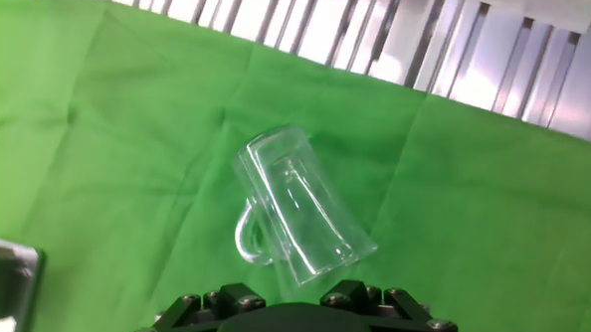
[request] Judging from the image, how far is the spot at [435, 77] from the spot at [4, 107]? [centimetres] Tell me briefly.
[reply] As the crow flies, the spot at [435, 77] to the spot at [4, 107] is 44.6cm.
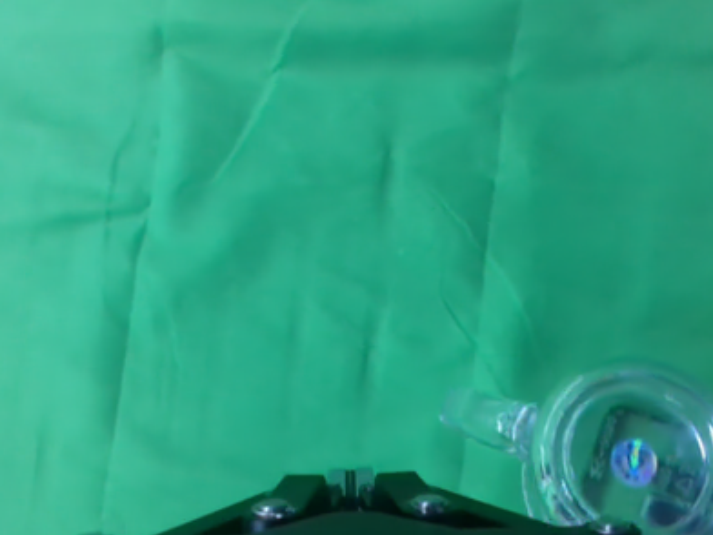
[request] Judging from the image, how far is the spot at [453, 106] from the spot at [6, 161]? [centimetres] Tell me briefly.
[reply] As the crow flies, the spot at [453, 106] to the spot at [6, 161] is 23.2cm.
